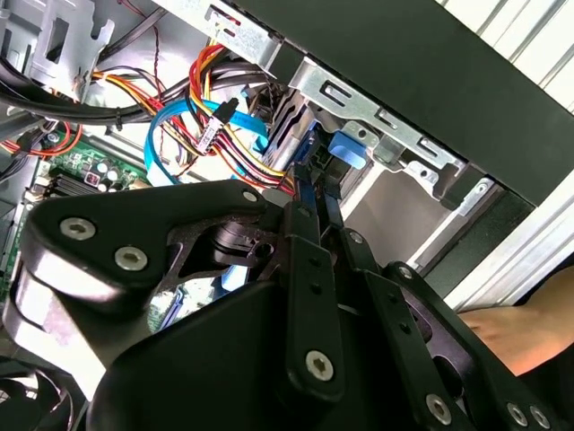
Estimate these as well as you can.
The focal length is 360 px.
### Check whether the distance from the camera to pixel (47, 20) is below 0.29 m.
yes

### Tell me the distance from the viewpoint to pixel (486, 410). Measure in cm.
Estimated at 8.1 cm.

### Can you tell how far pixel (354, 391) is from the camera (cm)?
It's roughly 7.2 cm from the lens.

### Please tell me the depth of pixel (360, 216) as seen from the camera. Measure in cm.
Looks like 29.2 cm.

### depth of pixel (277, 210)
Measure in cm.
The depth is 12.3 cm.

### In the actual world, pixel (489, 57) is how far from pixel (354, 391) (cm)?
approx 12.2 cm

